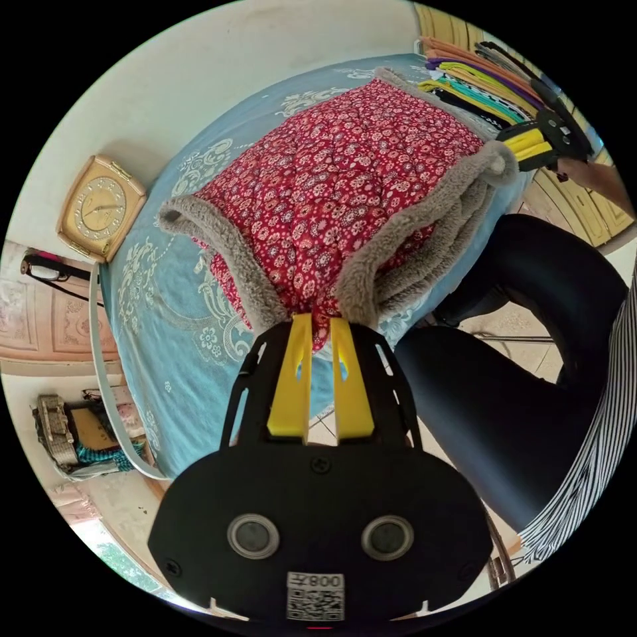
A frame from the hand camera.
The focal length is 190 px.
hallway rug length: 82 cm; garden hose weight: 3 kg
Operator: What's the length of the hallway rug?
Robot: 82 cm.
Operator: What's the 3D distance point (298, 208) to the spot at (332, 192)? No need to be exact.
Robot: From point (298, 208) to the spot at (332, 192) it is 4 cm.
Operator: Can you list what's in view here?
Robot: There's a red floral fabric item with grey fuzzy trim, a blue patterned cover, a clock, a pile of colorful hangers or folded items, two black and yellow grippers, and a person's legs in dark pants.
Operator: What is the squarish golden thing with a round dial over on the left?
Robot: A clock.
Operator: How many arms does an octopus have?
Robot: Eight.
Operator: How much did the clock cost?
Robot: I can't tell the clock's price from a photo.
